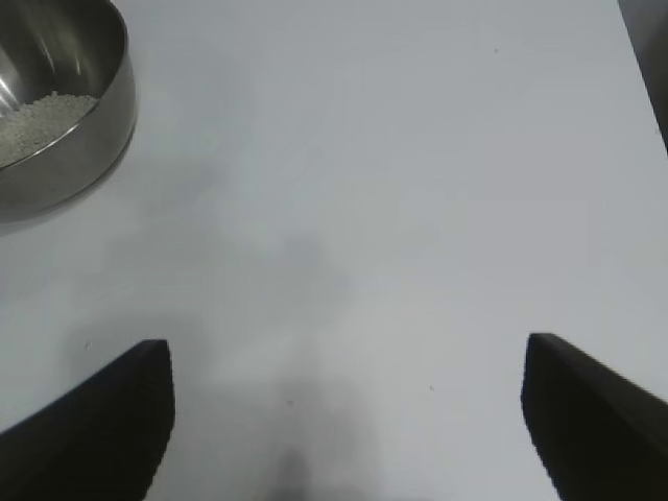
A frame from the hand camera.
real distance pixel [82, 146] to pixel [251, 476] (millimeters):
222
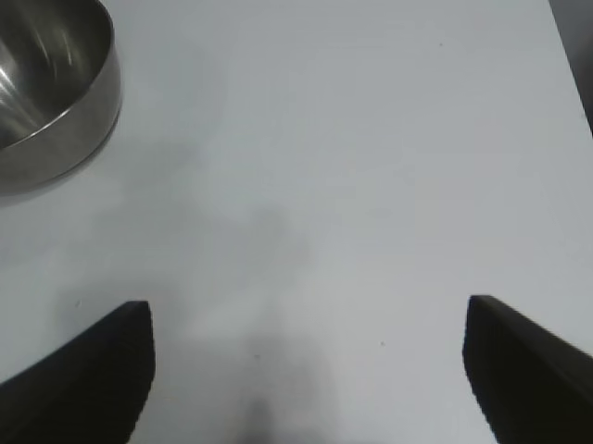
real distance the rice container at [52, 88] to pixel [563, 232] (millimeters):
435
